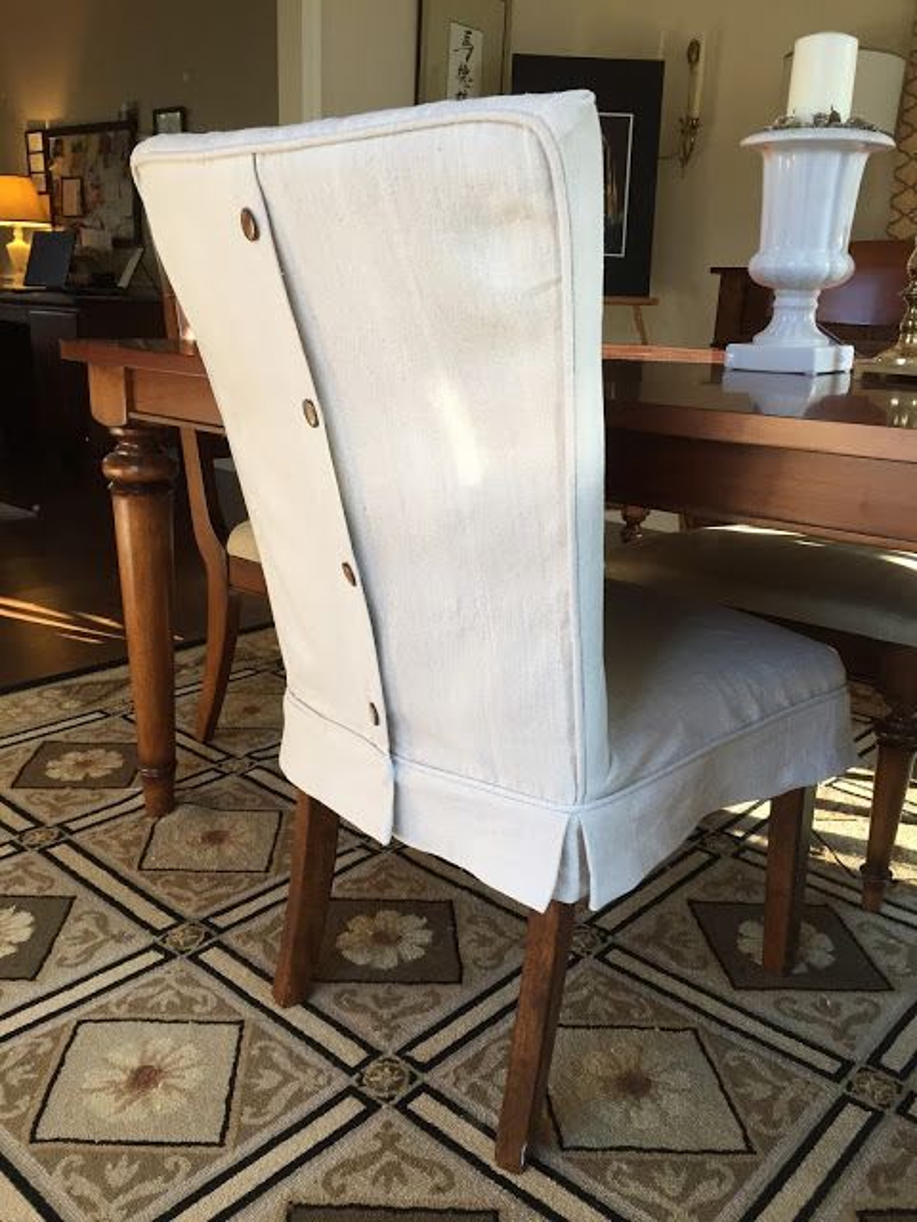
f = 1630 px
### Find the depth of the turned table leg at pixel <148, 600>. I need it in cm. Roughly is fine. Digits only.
233

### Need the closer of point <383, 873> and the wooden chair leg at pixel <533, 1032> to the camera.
wooden chair leg at pixel <533, 1032>

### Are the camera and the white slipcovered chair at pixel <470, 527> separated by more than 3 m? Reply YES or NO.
NO

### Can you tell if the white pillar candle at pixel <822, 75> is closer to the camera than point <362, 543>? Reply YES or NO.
NO

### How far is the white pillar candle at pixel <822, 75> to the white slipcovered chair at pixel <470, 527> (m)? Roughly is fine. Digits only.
0.84

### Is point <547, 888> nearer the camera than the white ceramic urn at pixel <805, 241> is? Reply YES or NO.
YES

